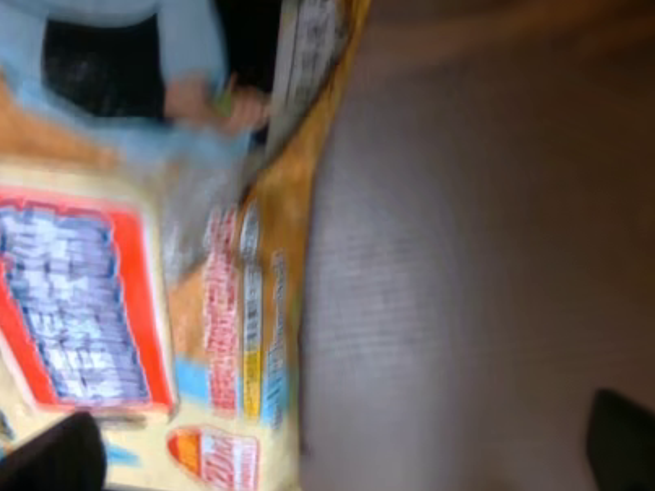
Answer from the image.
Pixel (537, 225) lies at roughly 0.163 m from the camera.
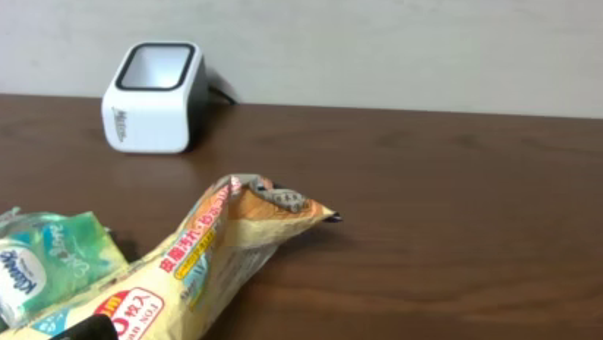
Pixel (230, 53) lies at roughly 0.603 m from the camera.
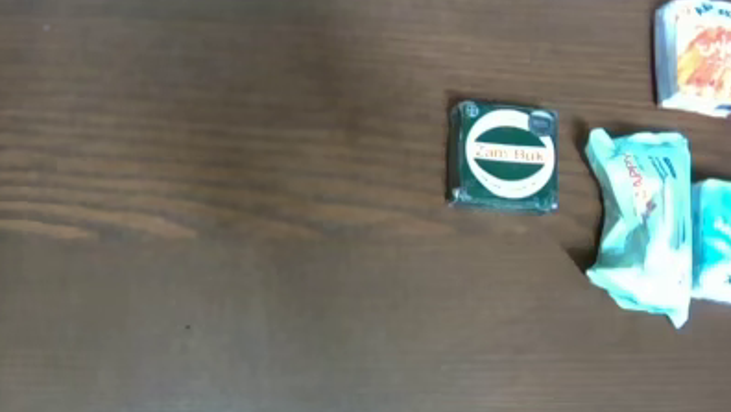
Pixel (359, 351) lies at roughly 0.356 m from the camera.
